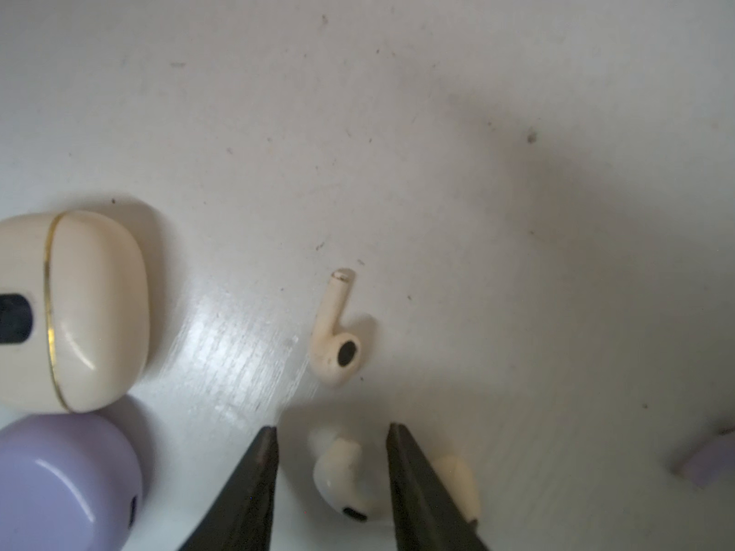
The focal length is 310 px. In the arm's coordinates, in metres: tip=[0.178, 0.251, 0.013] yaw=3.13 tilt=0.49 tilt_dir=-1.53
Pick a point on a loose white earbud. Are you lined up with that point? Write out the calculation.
Loose white earbud: at (341, 477)
Where the gripper would land: (330, 434)
Gap right in the image ≈ 0.003 m
Gap up in the image ≈ -0.012 m
Image right, in the arm's axes = (cos(yaw), sin(yaw)) = (cos(3.13), sin(3.13)) = (-1.000, 0.012)
Image up, in the arm's axes = (-sin(yaw), cos(yaw)) = (-0.012, -1.000)
Move = gap right * image right + gap up * image up = 0.003 * (-1.000, 0.012) + (-0.012) * (-0.012, -1.000) = (-0.003, 0.012) m
Target = tip + move = (0.178, 0.251) + (-0.003, 0.012) = (0.175, 0.263) m
Distance to move = sqrt((-0.003)^2 + 0.012^2) = 0.012 m
Lined up (within 0.02 m)? 0.012 < 0.02, so yes
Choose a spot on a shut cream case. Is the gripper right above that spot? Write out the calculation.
Shut cream case: at (57, 310)
Where the gripper would land: (330, 434)
Gap right in the image ≈ -0.069 m
Gap up in the image ≈ 0.040 m
Image right, in the arm's axes = (cos(yaw), sin(yaw)) = (cos(3.13), sin(3.13)) = (-1.000, 0.012)
Image up, in the arm's axes = (-sin(yaw), cos(yaw)) = (-0.012, -1.000)
Move = gap right * image right + gap up * image up = -0.069 * (-1.000, 0.012) + 0.040 * (-0.012, -1.000) = (0.069, -0.041) m
Target = tip + move = (0.178, 0.251) + (0.069, -0.041) = (0.247, 0.210) m
Distance to move = sqrt(0.069^2 + (-0.041)^2) = 0.080 m
Lined up (within 0.02 m)? 0.080 >= 0.02, so no
